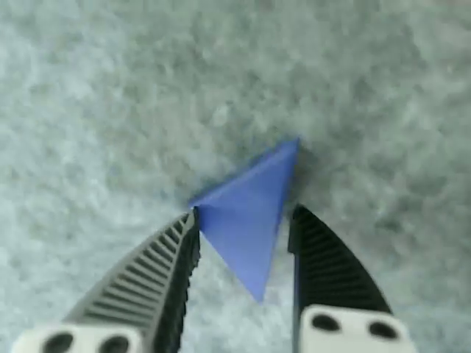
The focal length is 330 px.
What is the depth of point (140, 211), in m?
0.13
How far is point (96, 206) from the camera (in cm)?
12.6
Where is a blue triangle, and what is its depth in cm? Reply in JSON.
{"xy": [250, 195], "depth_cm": 11.4}
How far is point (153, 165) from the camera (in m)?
0.12
